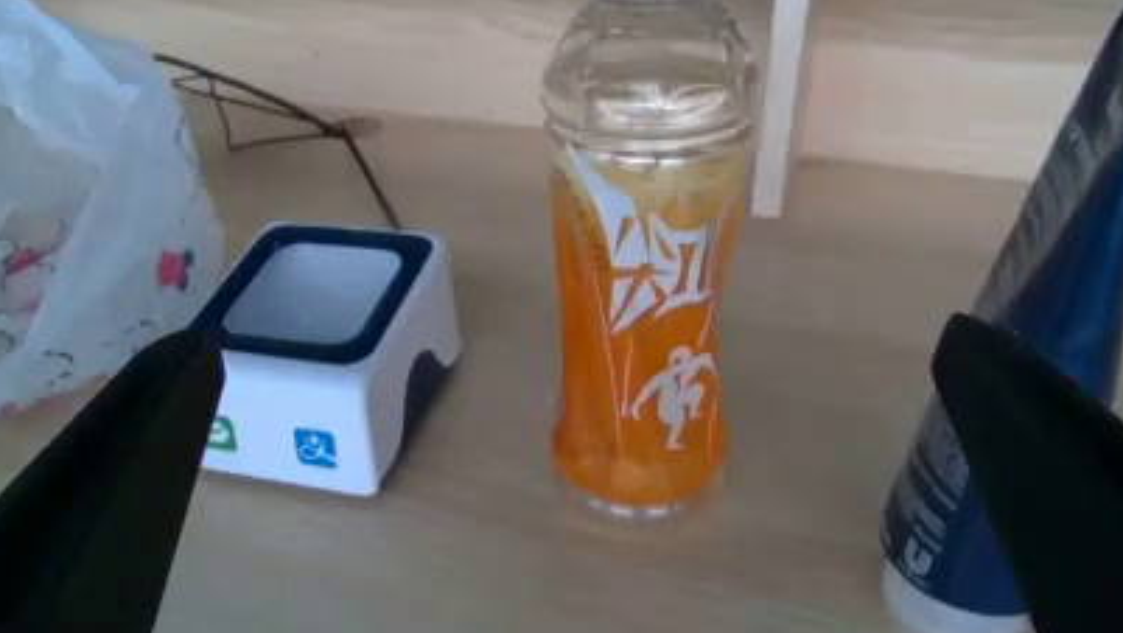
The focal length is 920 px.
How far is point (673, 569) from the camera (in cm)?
35.8
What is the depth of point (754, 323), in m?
0.508
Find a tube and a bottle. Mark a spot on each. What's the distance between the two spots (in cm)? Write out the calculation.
Tube: at (1054, 298), depth ≈ 21.5 cm
Bottle: at (648, 91), depth ≈ 26.4 cm
Difference in the image plane ≈ 11.0 cm
Depth difference = 26.4 - 21.5 = 4.9 cm
Distance = √(difference in the image plane² + depth difference²) = √(11.0² + 4.9²) = 12.0 cm
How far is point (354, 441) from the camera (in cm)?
36.4
